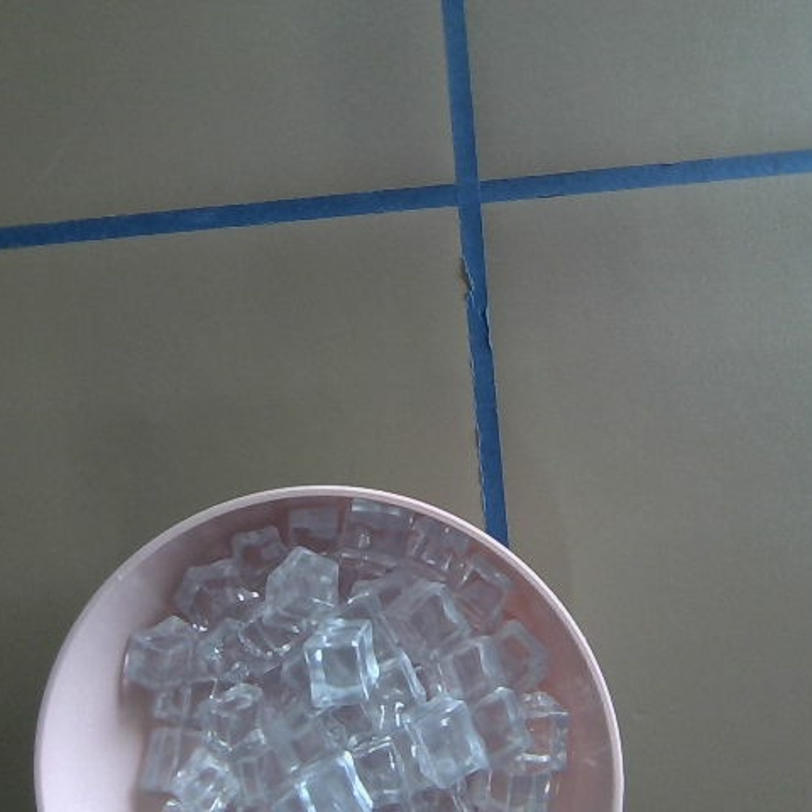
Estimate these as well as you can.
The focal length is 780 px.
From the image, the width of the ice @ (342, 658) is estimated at 23 mm.
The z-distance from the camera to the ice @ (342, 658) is 282 mm.
